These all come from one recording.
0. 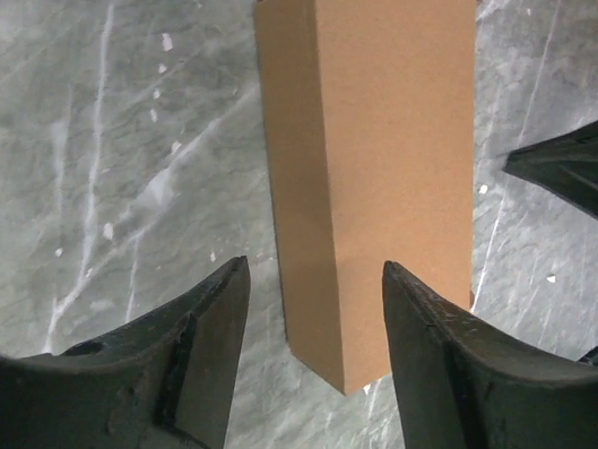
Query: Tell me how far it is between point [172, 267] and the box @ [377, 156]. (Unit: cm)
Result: Roughly 10.6 cm.
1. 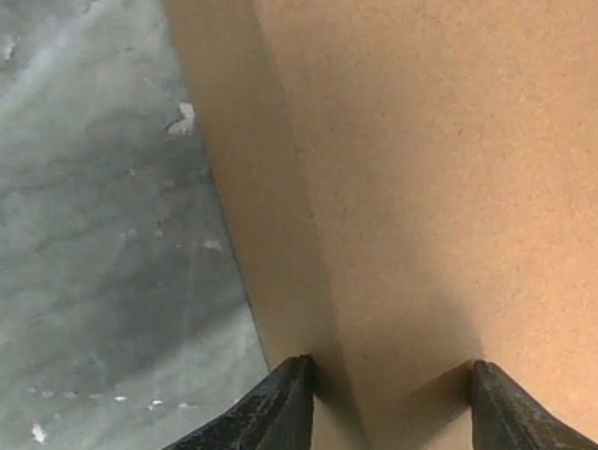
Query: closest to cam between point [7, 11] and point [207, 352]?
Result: Point [7, 11].
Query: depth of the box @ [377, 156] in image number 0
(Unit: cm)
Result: Roughly 19.0 cm.
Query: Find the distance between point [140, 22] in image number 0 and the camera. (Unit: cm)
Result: Roughly 17.8 cm.
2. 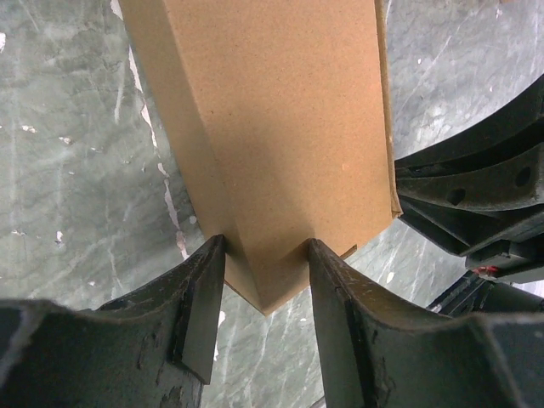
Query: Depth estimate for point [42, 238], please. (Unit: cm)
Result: Roughly 13.3 cm.
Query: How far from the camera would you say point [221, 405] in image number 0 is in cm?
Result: Roughly 11.3 cm.
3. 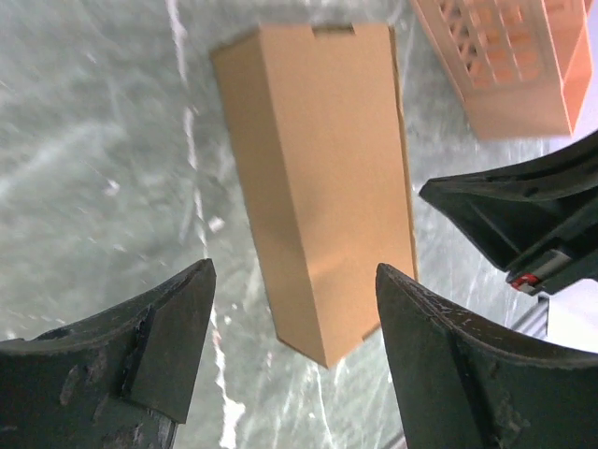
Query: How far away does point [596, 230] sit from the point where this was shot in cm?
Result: Roughly 19.6 cm.
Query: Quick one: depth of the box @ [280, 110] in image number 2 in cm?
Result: Roughly 12.4 cm.
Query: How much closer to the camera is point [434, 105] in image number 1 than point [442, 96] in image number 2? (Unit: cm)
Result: 15.8 cm.
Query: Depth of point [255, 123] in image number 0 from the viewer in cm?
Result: Roughly 21.3 cm.
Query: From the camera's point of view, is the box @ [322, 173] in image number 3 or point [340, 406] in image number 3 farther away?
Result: Point [340, 406] in image number 3.
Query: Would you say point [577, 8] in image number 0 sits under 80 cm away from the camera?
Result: Yes.
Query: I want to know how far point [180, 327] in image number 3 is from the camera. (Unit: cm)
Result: Roughly 10.5 cm.
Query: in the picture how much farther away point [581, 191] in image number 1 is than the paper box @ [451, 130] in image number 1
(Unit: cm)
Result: Roughly 2.0 cm.
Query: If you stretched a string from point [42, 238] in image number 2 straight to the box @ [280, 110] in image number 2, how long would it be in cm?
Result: Roughly 10.8 cm.
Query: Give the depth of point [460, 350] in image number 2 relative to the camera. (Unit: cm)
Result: Roughly 3.8 cm.
